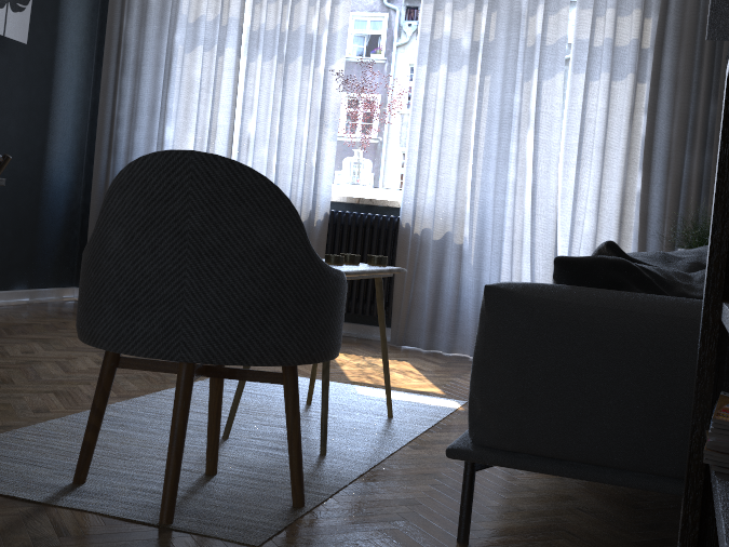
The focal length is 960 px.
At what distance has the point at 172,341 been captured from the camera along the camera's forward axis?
2103 millimetres

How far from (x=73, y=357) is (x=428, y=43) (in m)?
2.63

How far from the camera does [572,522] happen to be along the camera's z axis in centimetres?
239

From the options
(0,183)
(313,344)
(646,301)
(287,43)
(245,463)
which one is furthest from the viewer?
(287,43)

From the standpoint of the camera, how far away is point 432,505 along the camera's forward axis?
244 cm

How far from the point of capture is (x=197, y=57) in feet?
19.5

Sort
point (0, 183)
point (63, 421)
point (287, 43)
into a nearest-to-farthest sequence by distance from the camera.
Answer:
point (63, 421), point (0, 183), point (287, 43)

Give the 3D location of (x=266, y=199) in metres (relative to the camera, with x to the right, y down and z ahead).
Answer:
(-0.21, -0.16, 2.08)

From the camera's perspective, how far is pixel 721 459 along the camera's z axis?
144 centimetres

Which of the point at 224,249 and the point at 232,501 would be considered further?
the point at 232,501

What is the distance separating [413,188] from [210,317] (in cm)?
349

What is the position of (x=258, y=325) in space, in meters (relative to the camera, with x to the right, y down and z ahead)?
(-0.23, 0.11, 2.13)

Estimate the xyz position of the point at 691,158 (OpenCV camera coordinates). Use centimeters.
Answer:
(174, -61, 498)

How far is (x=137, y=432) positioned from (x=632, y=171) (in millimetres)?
3163

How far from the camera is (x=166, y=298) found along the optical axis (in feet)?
6.88

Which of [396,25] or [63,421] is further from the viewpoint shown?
[396,25]

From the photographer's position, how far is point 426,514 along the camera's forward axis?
7.75 feet

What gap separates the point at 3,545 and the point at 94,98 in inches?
191

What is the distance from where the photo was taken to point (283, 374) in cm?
231

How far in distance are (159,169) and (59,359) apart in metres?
2.27

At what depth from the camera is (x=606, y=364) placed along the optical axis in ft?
6.45

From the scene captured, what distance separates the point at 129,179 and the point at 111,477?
80 centimetres

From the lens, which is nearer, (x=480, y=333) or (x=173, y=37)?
(x=480, y=333)
